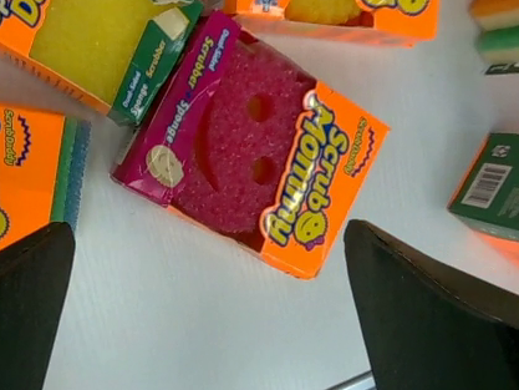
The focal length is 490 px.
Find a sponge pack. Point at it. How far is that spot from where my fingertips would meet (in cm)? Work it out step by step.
Where the fingertips would meet: at (207, 234), depth ≈ 14.9 cm
Sponge pack: at (249, 146), depth ≈ 26.6 cm
Forward = object depth - fingertip depth = 26.6 - 14.9 = 11.7 cm
Right of the fingertips ≈ 2.4 cm
Down from the fingertips ≈ -3.3 cm
Total distance = √(forward² + right² + down²) = √(11.7² + 2.4² + (-3.3)²) = 12.4 cm
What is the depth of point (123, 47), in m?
0.233
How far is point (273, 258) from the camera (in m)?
0.280
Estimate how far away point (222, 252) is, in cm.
31.1
